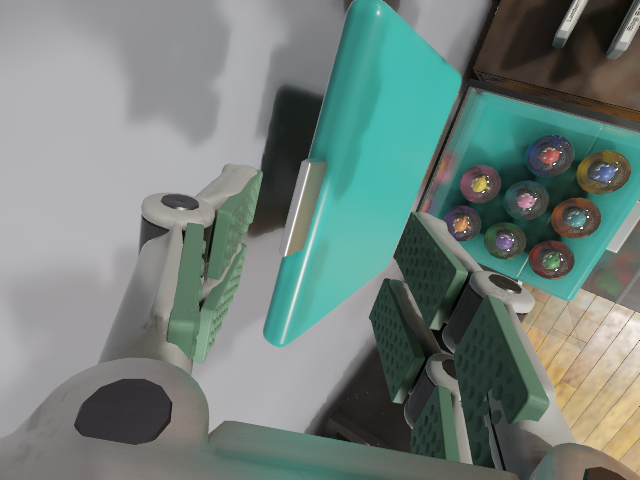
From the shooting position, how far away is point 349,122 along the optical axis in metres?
0.17

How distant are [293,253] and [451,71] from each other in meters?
0.18

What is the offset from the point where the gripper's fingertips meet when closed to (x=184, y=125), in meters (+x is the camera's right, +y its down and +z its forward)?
(-0.065, -0.065, 0.045)

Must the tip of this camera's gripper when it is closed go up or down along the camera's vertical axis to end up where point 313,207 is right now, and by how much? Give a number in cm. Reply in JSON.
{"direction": "up", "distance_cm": 2.7}

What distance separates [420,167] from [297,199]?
0.568ft

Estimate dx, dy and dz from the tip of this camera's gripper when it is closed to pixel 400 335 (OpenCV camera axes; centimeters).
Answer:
(2.6, 2.1, -0.8)

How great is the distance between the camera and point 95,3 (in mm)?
121

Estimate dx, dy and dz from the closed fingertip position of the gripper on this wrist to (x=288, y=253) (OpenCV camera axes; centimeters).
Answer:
(-1.6, -0.4, 5.0)

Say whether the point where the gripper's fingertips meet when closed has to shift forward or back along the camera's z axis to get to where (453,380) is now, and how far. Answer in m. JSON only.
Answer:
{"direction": "back", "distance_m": 0.028}

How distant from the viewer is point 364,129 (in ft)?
0.59

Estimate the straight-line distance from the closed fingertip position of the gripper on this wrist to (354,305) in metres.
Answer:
0.57

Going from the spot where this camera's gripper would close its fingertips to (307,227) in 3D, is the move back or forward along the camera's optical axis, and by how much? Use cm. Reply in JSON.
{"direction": "forward", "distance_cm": 5.5}

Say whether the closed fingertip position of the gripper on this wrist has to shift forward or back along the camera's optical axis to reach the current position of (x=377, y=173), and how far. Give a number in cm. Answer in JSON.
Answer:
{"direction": "forward", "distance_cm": 9.4}

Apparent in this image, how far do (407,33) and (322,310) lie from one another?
0.17 meters

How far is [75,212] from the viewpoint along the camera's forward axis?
146 mm

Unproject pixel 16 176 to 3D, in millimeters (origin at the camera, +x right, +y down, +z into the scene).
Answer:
(-103, -21, 123)

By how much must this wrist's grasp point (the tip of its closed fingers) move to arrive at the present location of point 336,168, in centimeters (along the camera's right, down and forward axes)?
(0.8, -4.5, 4.7)

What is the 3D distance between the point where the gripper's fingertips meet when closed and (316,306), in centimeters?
10.9

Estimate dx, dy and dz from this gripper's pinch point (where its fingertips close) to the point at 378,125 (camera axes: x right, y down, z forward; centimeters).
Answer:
(3.0, -7.1, 6.3)

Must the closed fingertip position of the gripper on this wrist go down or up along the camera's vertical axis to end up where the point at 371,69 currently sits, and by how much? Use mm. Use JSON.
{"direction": "up", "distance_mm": 86}
